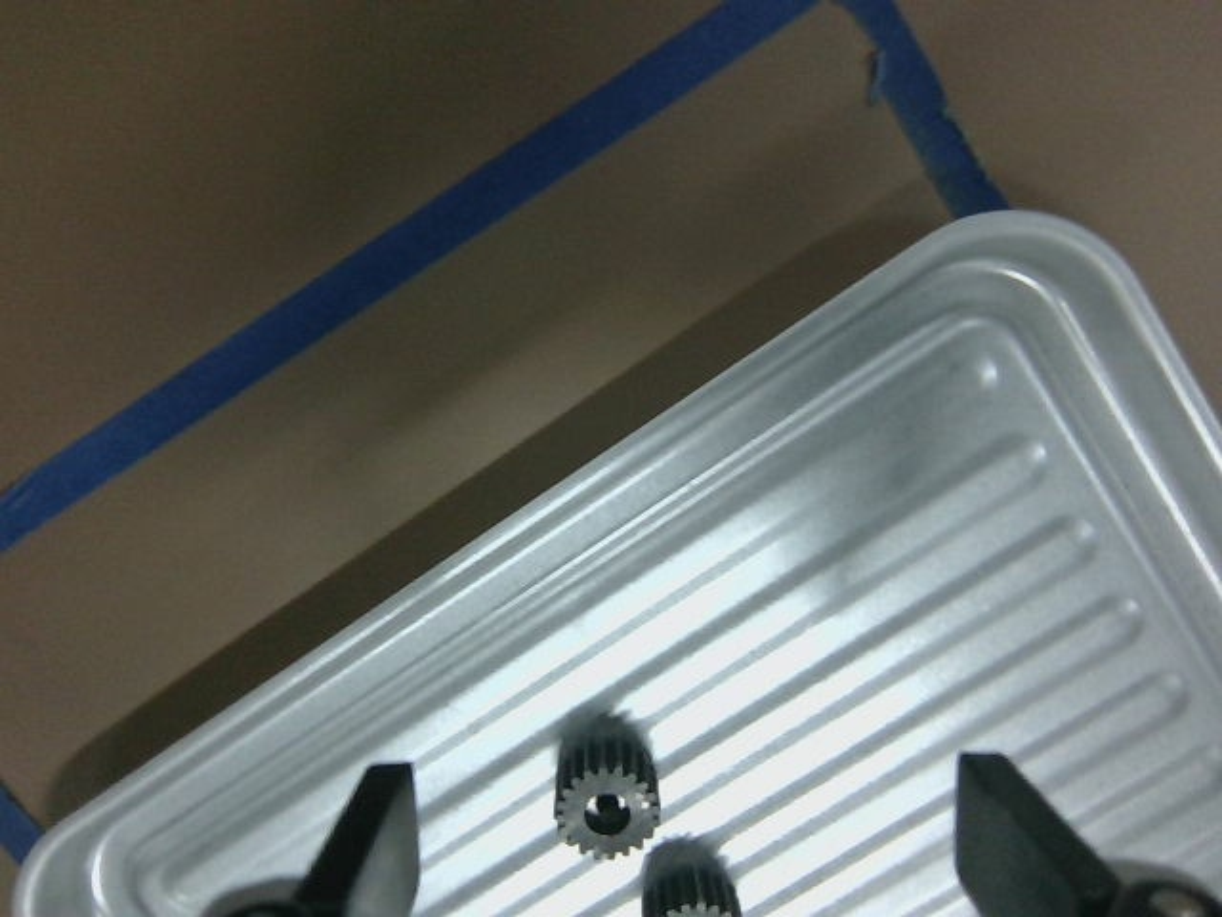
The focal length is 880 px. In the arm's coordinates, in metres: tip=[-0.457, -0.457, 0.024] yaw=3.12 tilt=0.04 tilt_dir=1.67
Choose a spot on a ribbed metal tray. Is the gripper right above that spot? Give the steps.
Ribbed metal tray: pixel (919, 539)
Spot straight below the gripper: (672, 722)
Error right in the picture ≈ 0.050 m
Error up in the picture ≈ 0.039 m
Picture right, in the arm's axes = (cos(yaw), sin(yaw)) = (cos(3.12), sin(3.12)) = (-1.000, 0.022)
Picture up, in the arm's axes = (-sin(yaw), cos(yaw)) = (-0.022, -1.000)
Move = error right × picture right + error up × picture up = 0.050 × (-1.000, 0.022) + 0.039 × (-0.022, -1.000) = (-0.051, -0.038) m
Goal = tip + move = (-0.457, -0.457) + (-0.051, -0.038) = (-0.508, -0.495) m
Distance to move = √((-0.051)² + (-0.038)²) = 0.064 m
Lined up (within 0.02 m)? 0.064 ≥ 0.02, so no
